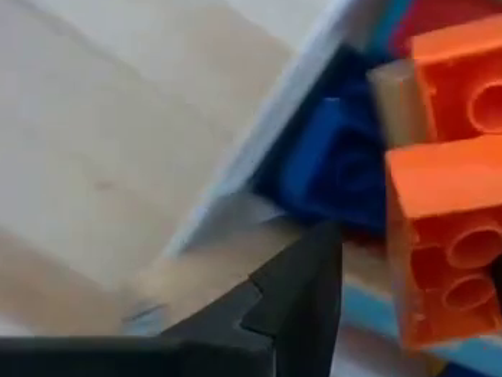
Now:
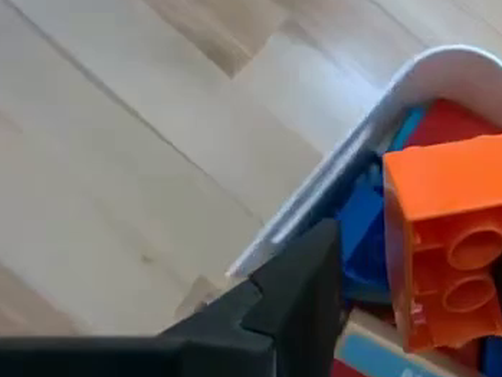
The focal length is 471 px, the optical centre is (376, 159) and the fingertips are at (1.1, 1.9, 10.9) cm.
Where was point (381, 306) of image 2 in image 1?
[366, 229]
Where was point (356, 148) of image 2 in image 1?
[329, 53]
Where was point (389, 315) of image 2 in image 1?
[377, 249]
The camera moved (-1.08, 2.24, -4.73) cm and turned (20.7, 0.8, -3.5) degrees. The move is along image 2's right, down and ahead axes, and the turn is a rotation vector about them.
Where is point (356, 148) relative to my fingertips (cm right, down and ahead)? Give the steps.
In image 1: (329, 53)
Lens distortion: small
Without the rotation = (329, 53) rotated by (-20.7, -0.8, 3.5) degrees = (324, 222)
Parallax in y = 222 − 148 = 74 px
Pixels from centre = 222 − 159 = 63 px
Depth = (focal length × move down − pixels from centre × move ahead) / parallax = (471 × 2.24 − 63 × (-4.73)) / 74 = (1055.04 − (-297.99)) / 74 = 1353.03 / 74 = 18.3 cm
Right of the camera = (x − centre x) × depth / focal length = (356 − 376) × 18.3 / 471 = -0.8 cm
Down from the camera = (y − centre y) × depth / focal length = (148 − 159) × 18.3 / 471 = -0.4 cm
Offset = (right, down, depth) − fingertips = (-0.8, -0.4, 18.3) − (1.1, 1.9, 10.9) = (-1.9, -2.3, 7.4) cm
Would the fingertips close on that exact spot? no
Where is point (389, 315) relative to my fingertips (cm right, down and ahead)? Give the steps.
In image 1: (377, 249)
Lens distortion: small
Without the rotation = (377, 249) rotated by (-20.7, -0.8, 3.5) degrees = (358, 447)
Parallax in y = 447 − 315 = 132 px
Pixels from centre = 447 − 159 = 288 px
Depth = (focal length × move down − pixels from centre × move ahead) / parallax = (471 × 2.24 − 288 × (-4.73)) / 132 = (1055.04 − (-1362.24)) / 132 = 2417.28 / 132 = 18.3 cm
Right of the camera = (x − centre x) × depth / focal length = (389 − 376) × 18.3 / 471 = 0.5 cm
Down from the camera = (y − centre y) × depth / focal length = (315 − 159) × 18.3 / 471 = 6.1 cm
Offset = (right, down, depth) − fingertips = (0.5, 6.1, 18.3) − (1.1, 1.9, 10.9) = (-0.6, 4.2, 7.4) cm
Would the fingertips close on that exact spot? no
